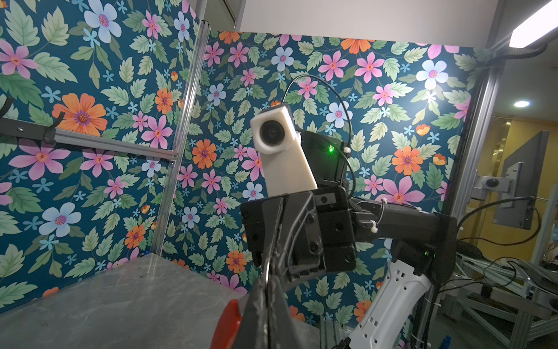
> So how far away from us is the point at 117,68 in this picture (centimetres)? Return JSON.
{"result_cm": 56.6}
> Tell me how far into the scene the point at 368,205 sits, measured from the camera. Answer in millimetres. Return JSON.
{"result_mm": 282}
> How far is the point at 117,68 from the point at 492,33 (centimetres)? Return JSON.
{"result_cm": 115.3}
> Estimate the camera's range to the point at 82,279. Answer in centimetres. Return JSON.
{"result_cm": 59.4}
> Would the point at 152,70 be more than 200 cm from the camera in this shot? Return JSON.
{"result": false}
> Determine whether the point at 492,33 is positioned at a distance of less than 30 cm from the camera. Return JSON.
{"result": false}
